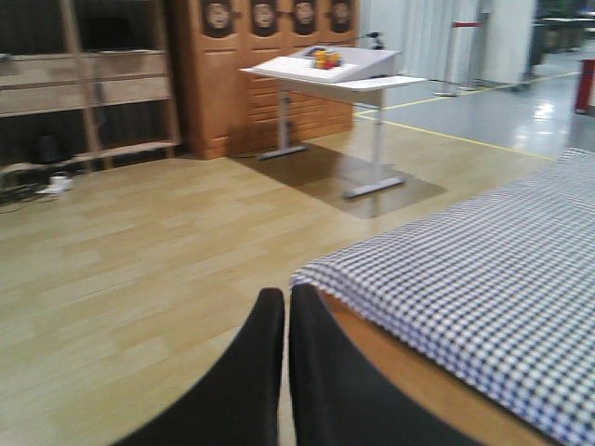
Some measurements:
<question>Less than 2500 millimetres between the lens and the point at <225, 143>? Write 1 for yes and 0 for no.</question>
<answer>0</answer>
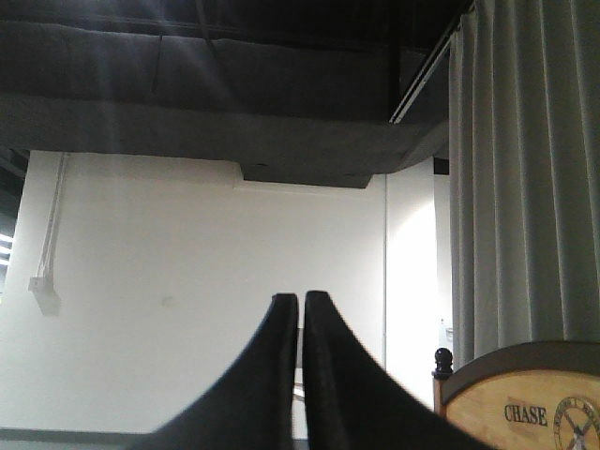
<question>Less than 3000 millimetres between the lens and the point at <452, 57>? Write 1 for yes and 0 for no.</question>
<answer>1</answer>
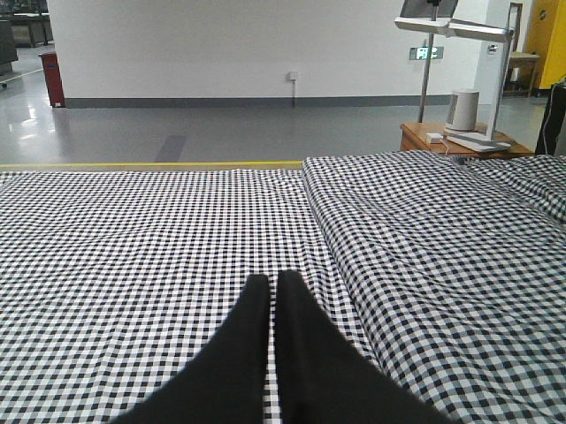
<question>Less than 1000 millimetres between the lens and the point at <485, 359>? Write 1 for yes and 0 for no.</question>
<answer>1</answer>
